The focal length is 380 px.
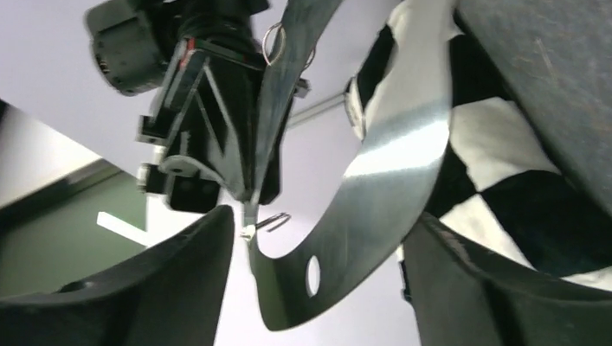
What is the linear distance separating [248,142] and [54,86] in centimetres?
76.3

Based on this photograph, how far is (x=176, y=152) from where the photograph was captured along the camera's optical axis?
24.2cm

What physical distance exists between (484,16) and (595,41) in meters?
0.261

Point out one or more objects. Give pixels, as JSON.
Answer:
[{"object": "curved band", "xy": [382, 155]}]

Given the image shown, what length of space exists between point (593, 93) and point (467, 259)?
42.0 centimetres

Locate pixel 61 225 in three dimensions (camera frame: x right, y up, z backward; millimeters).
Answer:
(-919, -196, -1438)

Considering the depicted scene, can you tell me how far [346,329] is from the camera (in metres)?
0.735

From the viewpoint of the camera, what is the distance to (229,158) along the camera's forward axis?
0.185m

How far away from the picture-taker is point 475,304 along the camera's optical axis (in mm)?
81

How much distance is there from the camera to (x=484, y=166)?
1.716 feet

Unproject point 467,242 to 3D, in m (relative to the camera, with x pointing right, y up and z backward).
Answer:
(0.045, -0.019, -0.102)

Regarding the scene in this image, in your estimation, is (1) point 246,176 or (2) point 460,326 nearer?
(2) point 460,326

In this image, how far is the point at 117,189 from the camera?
140.8 cm

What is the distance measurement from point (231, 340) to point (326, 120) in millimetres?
573

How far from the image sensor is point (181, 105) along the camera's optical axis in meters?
0.226

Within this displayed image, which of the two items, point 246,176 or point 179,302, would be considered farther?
point 246,176

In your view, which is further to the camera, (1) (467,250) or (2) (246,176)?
(2) (246,176)

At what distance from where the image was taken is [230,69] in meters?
0.198
